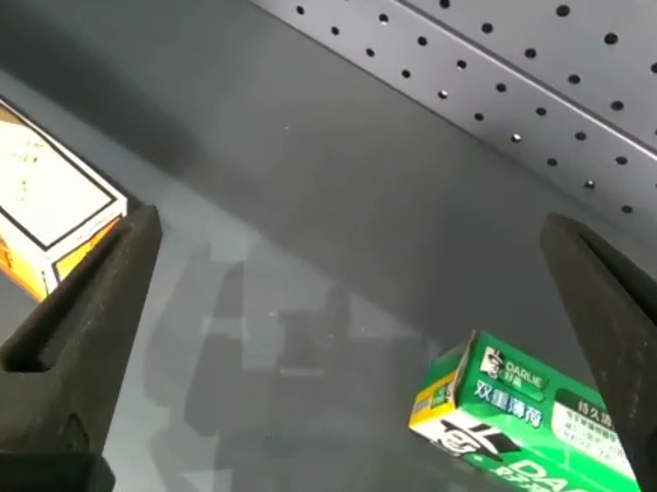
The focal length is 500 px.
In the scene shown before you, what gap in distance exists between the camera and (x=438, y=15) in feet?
0.844

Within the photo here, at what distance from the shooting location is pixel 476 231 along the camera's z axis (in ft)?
0.902

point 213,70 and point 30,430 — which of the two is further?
point 213,70

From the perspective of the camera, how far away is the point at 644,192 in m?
0.272

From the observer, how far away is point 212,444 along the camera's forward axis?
0.646 ft

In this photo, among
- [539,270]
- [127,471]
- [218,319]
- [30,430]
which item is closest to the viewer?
[30,430]

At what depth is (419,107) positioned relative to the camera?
30.2cm

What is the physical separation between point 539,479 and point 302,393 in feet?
0.326

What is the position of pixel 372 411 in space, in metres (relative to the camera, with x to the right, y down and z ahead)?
(0.019, 0.074, 0.222)

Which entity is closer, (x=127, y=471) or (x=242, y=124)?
(x=127, y=471)

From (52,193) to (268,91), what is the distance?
0.150 meters

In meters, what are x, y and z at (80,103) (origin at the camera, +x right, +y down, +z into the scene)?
(-0.135, -0.077, 0.265)

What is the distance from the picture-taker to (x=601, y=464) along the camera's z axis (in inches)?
7.17

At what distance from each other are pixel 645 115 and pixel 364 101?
145 millimetres

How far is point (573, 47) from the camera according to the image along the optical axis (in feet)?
0.773

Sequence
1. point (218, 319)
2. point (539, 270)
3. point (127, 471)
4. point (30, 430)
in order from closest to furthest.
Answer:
point (30, 430)
point (127, 471)
point (218, 319)
point (539, 270)

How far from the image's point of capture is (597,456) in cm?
18.3

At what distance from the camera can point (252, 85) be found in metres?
0.288

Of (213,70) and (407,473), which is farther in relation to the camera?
(213,70)

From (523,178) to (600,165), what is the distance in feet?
0.133

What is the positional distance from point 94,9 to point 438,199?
243 millimetres

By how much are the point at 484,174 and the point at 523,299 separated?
0.076 metres

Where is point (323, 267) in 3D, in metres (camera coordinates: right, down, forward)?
(-0.002, 0.011, 0.250)
